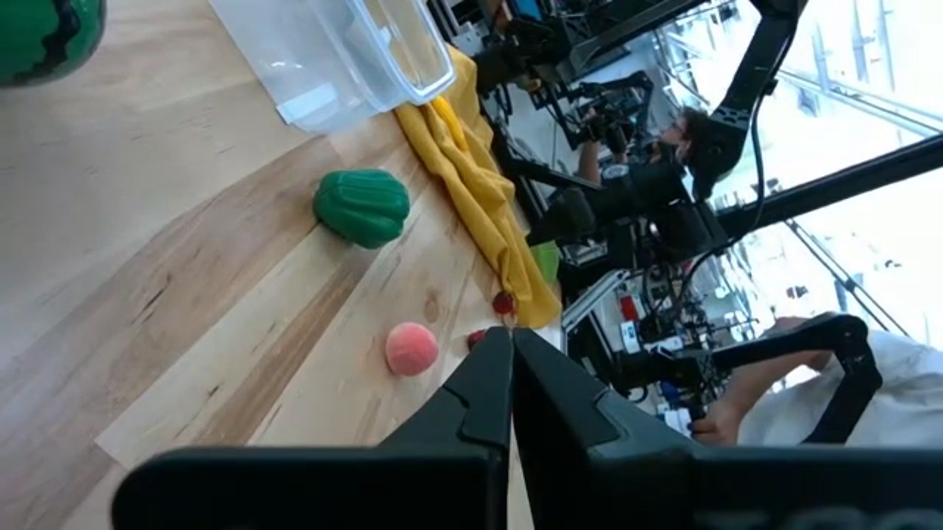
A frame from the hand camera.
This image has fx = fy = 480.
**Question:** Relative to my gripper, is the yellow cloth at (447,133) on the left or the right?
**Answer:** left

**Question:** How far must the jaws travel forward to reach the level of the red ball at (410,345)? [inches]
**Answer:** 6.7 in

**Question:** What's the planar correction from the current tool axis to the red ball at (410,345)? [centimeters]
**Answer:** left 5.2 cm / down 9.3 cm

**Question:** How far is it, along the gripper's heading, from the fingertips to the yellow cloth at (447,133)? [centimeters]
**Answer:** 41.6 cm

